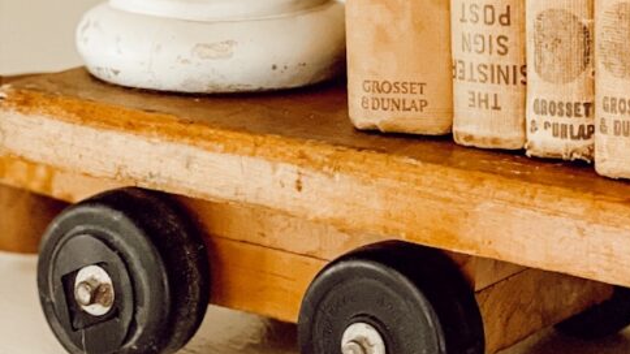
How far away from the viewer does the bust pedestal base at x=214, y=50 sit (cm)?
72.5cm from the camera.
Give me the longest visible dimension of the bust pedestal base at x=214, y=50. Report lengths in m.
Somewhere around 0.071m.
